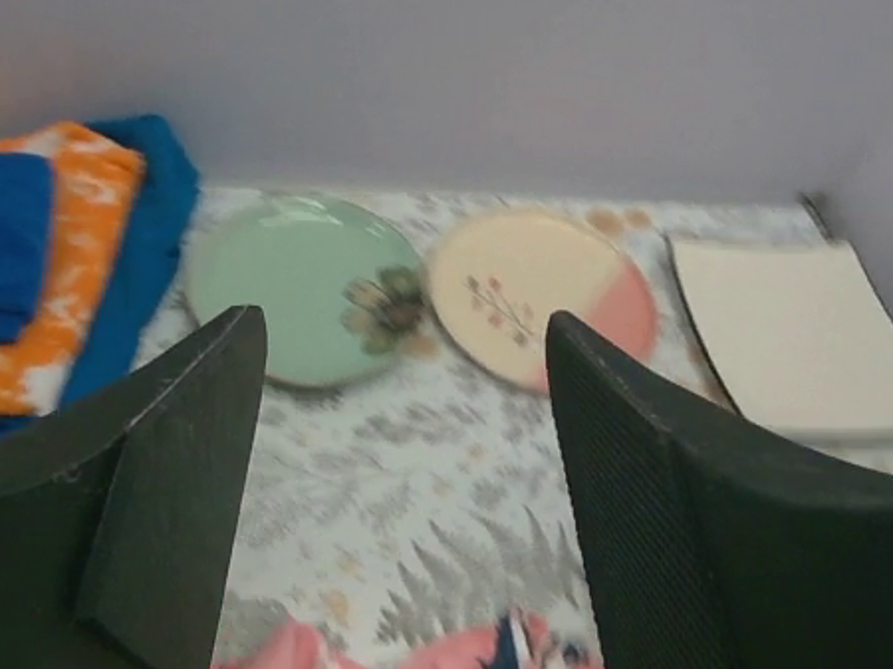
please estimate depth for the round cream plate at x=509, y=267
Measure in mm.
713mm

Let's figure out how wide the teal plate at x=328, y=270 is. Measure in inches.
7.5in

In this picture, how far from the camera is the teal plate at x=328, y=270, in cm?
67.5cm

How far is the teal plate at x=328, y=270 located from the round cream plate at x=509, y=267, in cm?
16.6cm

